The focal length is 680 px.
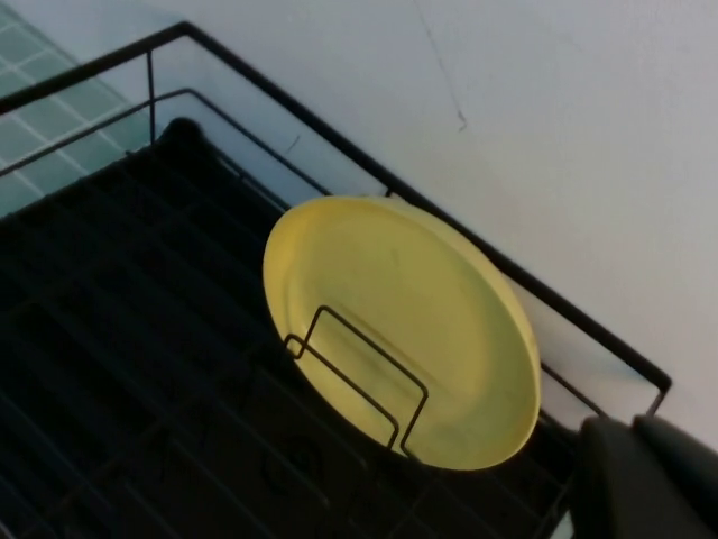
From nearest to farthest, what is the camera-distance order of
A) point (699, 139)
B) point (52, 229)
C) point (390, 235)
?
point (699, 139) → point (390, 235) → point (52, 229)

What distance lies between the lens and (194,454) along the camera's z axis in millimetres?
435

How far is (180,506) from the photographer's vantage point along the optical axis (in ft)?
1.361

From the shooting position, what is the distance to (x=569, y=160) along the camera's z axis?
0.386m

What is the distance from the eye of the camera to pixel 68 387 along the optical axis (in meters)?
0.435

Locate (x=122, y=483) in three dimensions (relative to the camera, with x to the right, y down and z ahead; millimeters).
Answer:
(-137, 124, 413)

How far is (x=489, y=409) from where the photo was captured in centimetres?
42.4

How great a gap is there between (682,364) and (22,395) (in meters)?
0.411

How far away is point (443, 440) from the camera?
1.472ft

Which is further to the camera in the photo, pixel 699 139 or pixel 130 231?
pixel 130 231

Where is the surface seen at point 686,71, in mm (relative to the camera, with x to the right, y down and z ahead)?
(157, -97, 321)

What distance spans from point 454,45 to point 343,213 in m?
0.116

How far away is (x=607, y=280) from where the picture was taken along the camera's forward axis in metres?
0.421

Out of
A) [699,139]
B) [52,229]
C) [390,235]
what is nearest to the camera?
[699,139]

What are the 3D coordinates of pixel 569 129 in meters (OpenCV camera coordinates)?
(0.120, -0.081, 0.374)

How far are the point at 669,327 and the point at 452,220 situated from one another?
0.151 meters

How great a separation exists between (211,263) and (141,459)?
156mm

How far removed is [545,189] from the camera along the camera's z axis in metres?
0.408

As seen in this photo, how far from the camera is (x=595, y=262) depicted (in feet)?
1.372

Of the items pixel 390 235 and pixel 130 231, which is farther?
pixel 130 231

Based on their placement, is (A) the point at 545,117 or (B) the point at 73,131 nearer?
(A) the point at 545,117

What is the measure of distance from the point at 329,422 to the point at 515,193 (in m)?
0.197

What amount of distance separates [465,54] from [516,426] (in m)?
0.219
